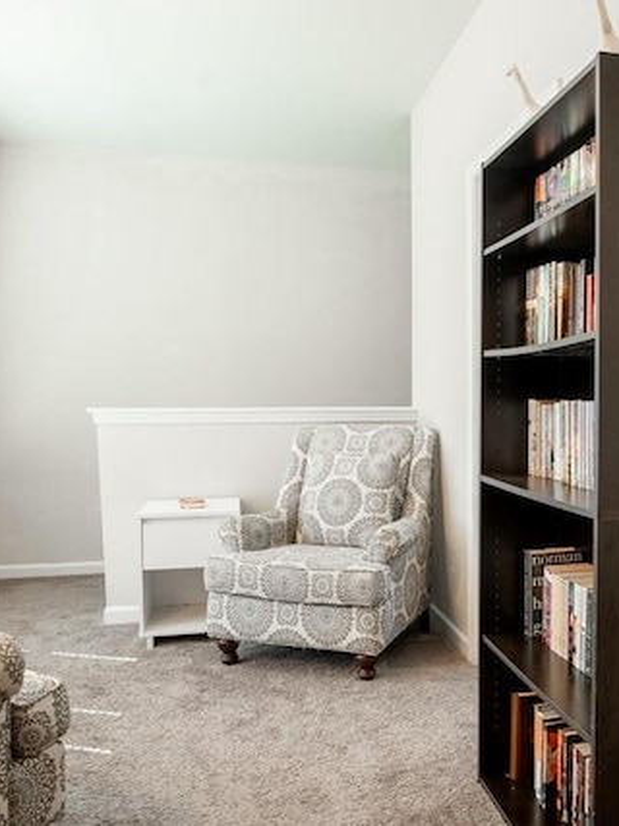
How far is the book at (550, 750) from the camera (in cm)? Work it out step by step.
Opposite edges: (549, 707), (544, 808)
True size ≈ 25.6 cm
Apparent size = sqrt((549 - 544)^2 + (808 - 707)^2) = 101 px
Focal length ≈ 710 px
Distance from the camera = focal length * true size / apparent size = 710 * 25.6 / 101 = 180.0 cm
